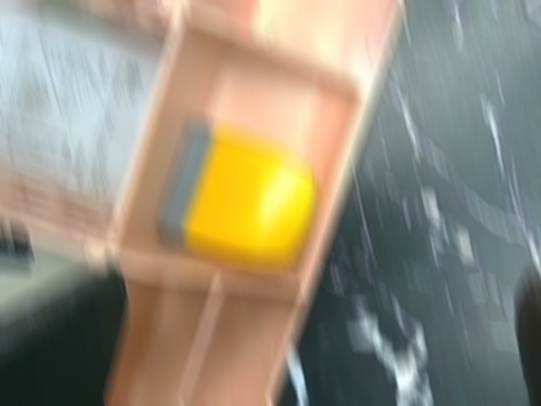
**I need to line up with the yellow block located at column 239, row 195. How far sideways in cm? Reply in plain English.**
Measured left/right from the fingertips, the yellow block located at column 239, row 195 sits 3.0 cm to the left.

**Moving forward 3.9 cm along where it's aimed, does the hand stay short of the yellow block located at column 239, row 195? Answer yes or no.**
Yes

